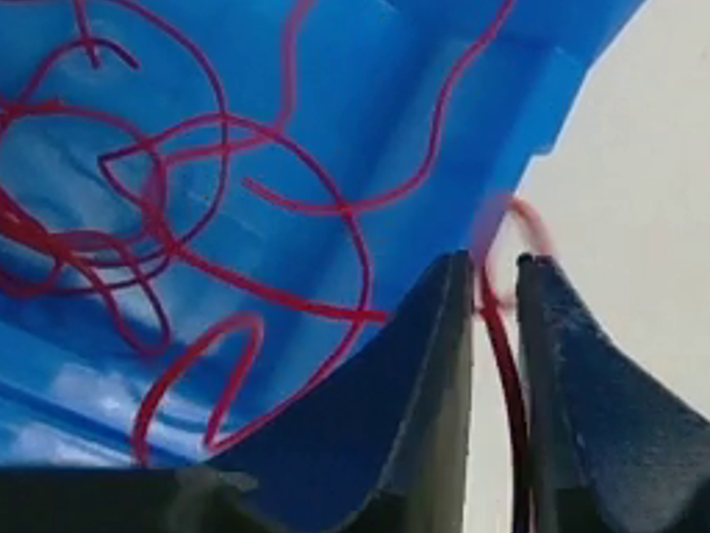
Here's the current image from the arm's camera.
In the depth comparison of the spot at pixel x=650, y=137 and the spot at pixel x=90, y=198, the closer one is the spot at pixel x=90, y=198.
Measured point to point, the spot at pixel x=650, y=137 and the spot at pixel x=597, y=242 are 0.05 meters apart.
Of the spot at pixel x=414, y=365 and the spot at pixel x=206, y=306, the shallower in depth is the spot at pixel x=414, y=365.
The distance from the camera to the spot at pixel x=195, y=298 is 0.33 meters.
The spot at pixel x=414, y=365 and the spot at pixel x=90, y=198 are 0.22 meters apart.
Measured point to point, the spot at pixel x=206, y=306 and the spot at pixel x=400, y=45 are 0.10 meters apart.
